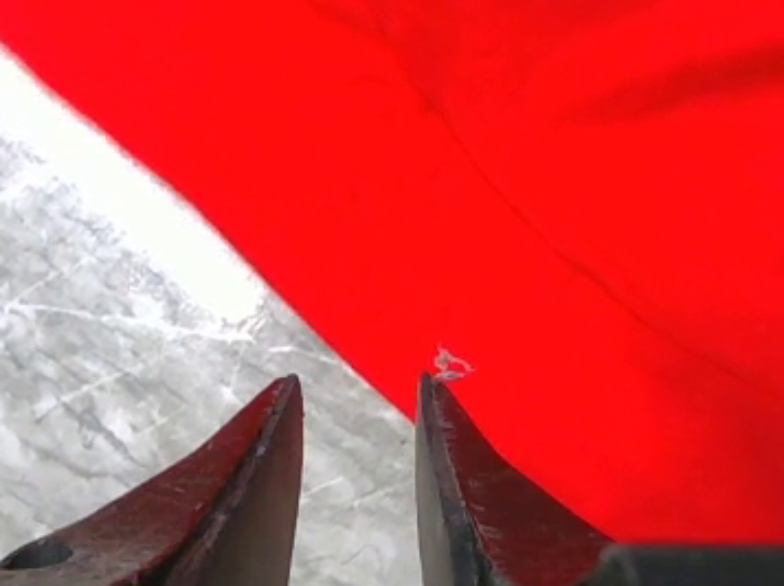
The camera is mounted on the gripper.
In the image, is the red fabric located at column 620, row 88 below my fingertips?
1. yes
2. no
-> 2
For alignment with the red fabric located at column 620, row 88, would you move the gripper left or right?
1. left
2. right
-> 2
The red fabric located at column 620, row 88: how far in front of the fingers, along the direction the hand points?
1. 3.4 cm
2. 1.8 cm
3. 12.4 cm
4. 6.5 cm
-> 3
